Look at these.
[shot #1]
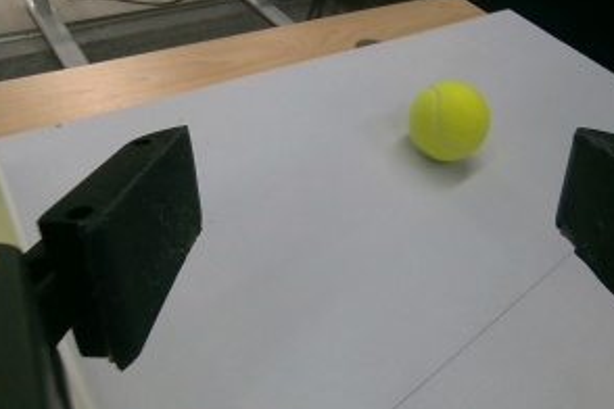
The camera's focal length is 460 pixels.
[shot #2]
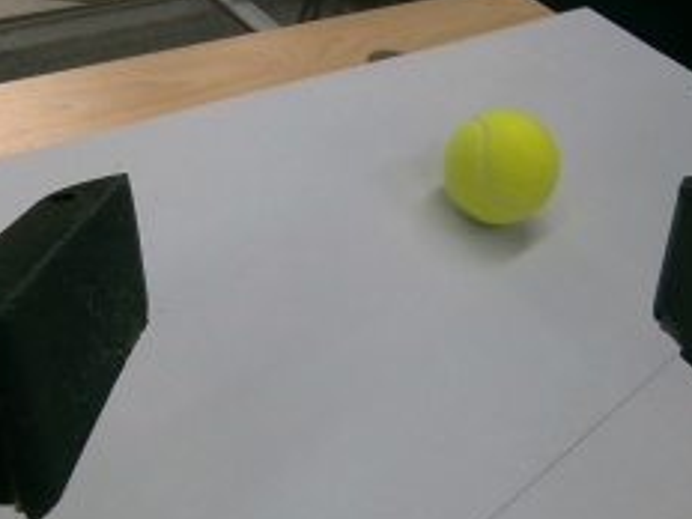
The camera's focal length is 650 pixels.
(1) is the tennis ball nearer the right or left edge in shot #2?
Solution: right
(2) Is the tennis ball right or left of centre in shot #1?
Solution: right
